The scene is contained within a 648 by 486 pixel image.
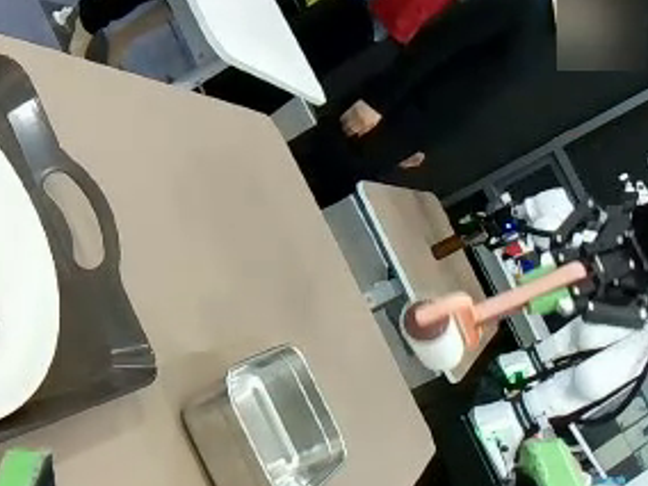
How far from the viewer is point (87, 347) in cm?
57.8

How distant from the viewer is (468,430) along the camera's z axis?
2.10m

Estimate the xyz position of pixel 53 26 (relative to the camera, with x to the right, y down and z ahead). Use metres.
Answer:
(-0.926, -0.749, 2.688)

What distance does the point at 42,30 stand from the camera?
8.562 feet

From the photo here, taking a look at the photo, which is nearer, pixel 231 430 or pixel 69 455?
pixel 69 455

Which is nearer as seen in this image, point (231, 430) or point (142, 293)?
point (231, 430)

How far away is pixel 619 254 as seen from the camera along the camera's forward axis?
713mm

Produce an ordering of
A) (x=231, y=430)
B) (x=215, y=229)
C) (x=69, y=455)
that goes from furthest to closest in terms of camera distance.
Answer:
1. (x=215, y=229)
2. (x=231, y=430)
3. (x=69, y=455)

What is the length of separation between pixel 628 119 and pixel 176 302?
11.825 ft

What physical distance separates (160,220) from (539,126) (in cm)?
352.7

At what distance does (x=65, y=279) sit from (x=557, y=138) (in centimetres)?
371.9

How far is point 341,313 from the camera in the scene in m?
1.14

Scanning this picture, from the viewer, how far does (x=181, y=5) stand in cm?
134.8

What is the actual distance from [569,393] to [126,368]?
5.635ft

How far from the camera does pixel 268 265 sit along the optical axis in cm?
97.6

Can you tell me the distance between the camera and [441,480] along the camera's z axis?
218.1 centimetres

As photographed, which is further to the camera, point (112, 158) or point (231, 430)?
point (112, 158)

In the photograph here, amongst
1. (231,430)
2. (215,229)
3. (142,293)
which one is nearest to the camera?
(231,430)

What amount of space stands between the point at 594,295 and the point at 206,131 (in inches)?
20.23

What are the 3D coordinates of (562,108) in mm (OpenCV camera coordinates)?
(1191, -666, 3987)

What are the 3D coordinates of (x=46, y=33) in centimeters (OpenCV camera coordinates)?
(-93.1, -71.1, 263.5)

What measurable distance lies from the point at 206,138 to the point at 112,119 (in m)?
0.21

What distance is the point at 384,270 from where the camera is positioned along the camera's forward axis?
2.17 m
